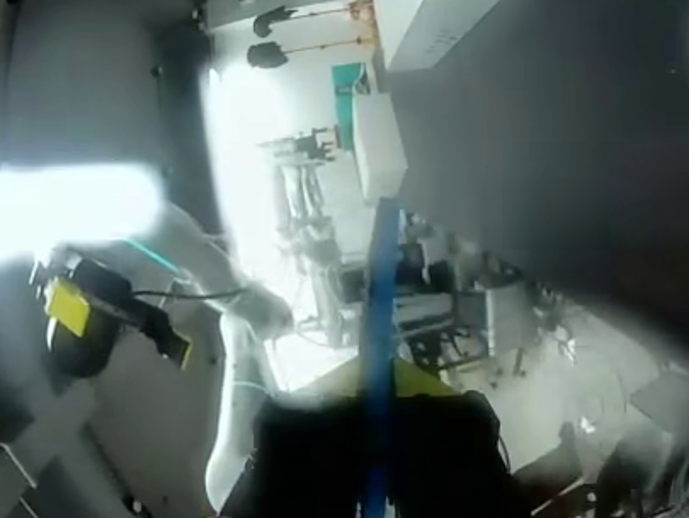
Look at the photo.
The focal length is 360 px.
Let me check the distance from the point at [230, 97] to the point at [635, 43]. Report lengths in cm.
485.8 cm.

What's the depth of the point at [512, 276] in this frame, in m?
1.896 m.

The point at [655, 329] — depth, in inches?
8.7 in.

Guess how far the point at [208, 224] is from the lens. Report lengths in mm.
4467 mm.

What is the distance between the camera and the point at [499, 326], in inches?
74.0 in.

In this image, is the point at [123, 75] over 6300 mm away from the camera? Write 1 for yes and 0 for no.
0

